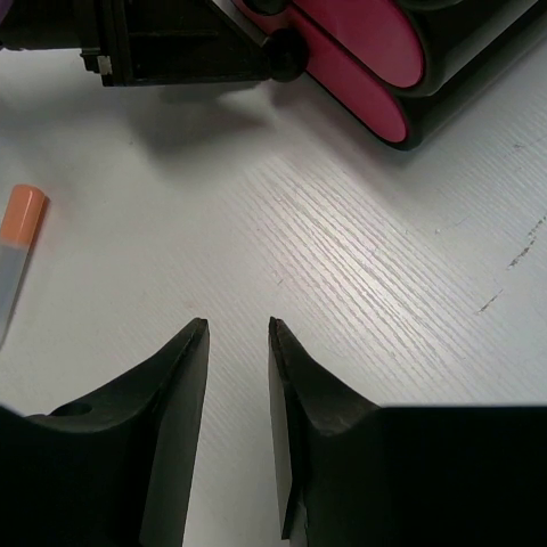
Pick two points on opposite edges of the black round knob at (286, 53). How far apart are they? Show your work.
Real size ≈ 2.9 cm
Endpoints: (279, 29), (294, 78)
Size in the image = √((294 − 279)² + (78 − 29)²) = 51 px
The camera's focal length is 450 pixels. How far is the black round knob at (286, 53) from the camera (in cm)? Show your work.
Depth = focal length × real size ÷ size in the image = 450 × 2.9 ÷ 51 = 25.6 cm
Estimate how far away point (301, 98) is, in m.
0.305
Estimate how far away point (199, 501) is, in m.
0.273
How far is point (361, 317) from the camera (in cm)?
27.3
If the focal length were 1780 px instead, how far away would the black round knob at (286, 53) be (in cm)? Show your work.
Depth = focal length × real size ÷ size in the image = 1780 × 2.9 ÷ 51 = 101.2 cm
